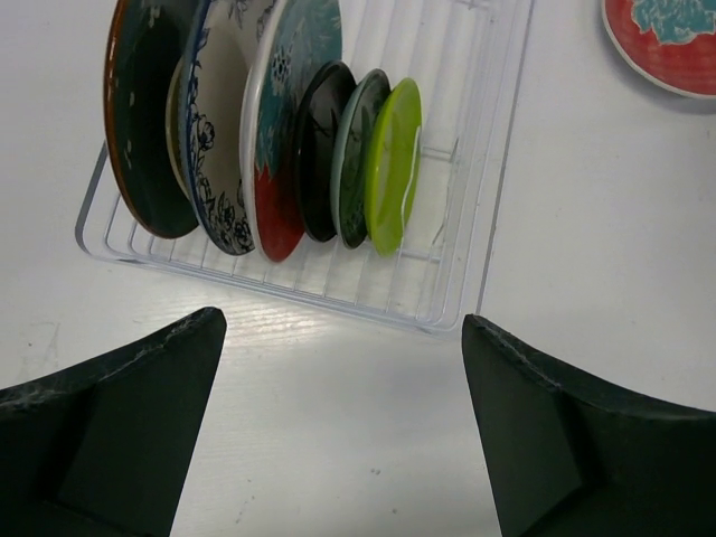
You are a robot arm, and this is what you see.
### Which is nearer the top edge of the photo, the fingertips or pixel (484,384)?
the fingertips

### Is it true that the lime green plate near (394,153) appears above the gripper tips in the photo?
yes

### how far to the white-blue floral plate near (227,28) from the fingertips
24 cm

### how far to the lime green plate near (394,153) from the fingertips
22 cm

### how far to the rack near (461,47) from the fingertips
45 cm

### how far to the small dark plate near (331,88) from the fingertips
24 cm

